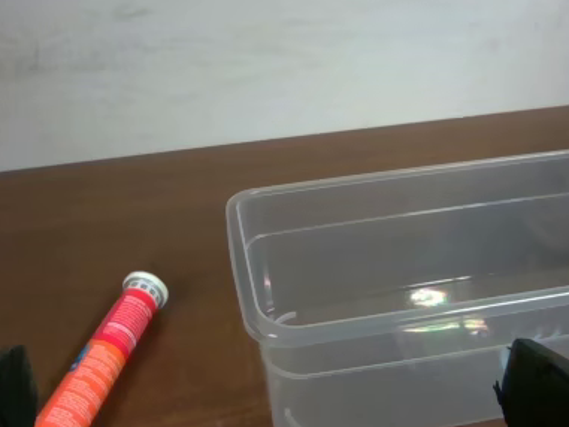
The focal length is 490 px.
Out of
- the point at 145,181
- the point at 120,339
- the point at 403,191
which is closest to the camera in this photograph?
the point at 120,339

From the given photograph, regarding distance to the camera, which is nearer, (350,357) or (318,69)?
(350,357)

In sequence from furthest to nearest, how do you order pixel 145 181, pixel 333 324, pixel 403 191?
1. pixel 145 181
2. pixel 403 191
3. pixel 333 324

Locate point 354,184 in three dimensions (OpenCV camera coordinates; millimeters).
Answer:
(46, -19, 321)

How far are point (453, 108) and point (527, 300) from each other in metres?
0.50

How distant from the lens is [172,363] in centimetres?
32.3

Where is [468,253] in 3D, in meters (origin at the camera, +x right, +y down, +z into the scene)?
(0.138, 0.030, 0.368)

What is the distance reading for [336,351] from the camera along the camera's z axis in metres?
0.22

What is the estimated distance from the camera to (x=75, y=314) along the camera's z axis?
36.8 cm

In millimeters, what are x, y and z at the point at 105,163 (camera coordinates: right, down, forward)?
(-225, -63, 601)

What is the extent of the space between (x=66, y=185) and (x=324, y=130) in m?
0.33

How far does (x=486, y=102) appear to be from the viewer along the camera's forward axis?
67.7cm

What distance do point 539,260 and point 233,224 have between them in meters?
0.25

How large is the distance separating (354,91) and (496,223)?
1.075 ft

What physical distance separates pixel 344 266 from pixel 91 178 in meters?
0.36

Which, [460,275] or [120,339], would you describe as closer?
[120,339]

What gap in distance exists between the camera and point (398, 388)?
24.6cm

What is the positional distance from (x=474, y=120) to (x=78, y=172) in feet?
1.72

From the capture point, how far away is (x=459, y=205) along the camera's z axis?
0.34m

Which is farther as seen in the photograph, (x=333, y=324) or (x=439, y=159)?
(x=439, y=159)

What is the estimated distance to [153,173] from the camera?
0.57m

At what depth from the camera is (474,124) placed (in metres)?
0.66

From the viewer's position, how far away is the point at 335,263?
0.35 meters
